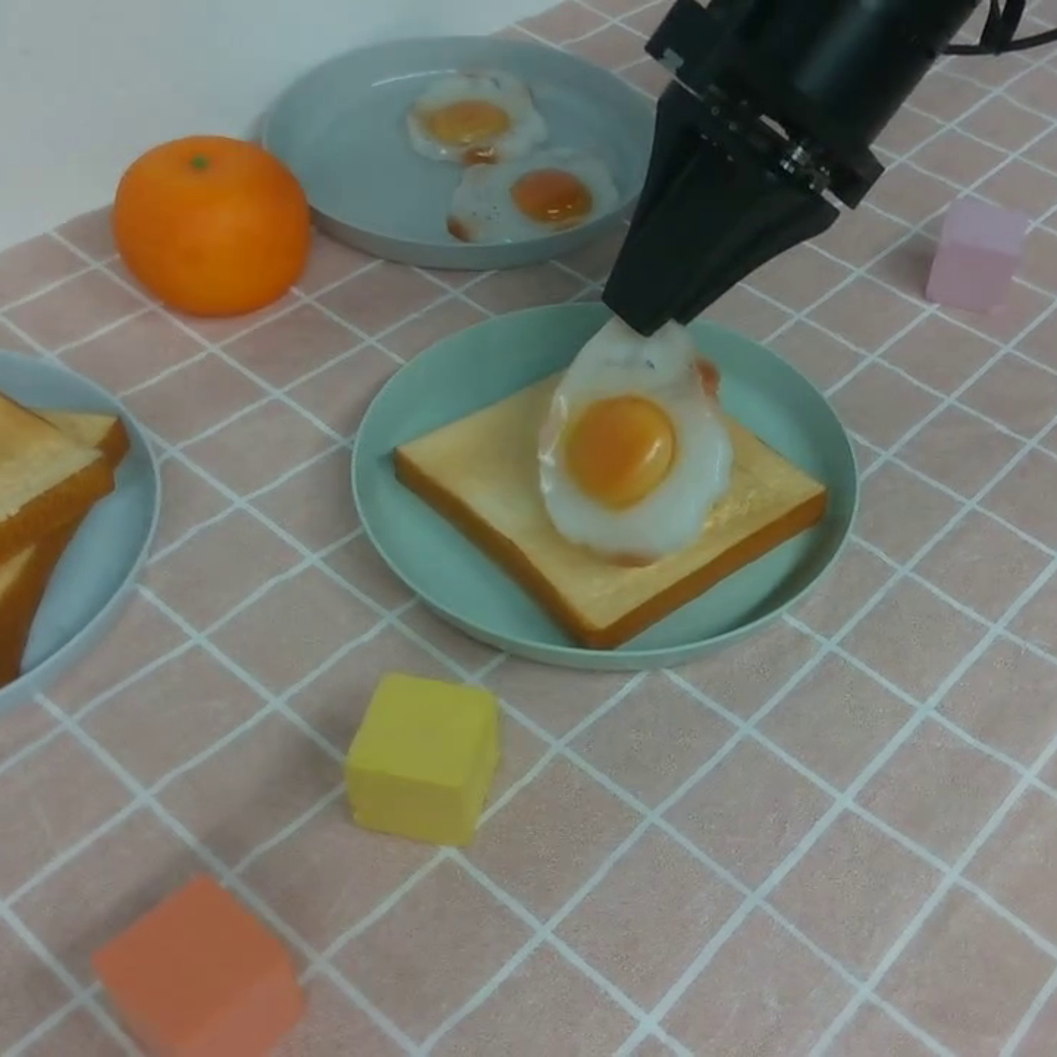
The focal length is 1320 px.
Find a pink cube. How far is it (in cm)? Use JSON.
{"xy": [982, 229], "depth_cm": 66.4}
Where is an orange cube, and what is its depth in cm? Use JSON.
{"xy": [193, 971], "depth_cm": 34.3}
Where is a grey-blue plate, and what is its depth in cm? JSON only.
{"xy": [518, 347], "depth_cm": 58.1}
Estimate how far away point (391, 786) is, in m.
0.397
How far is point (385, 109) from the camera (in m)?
0.719
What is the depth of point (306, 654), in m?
0.468
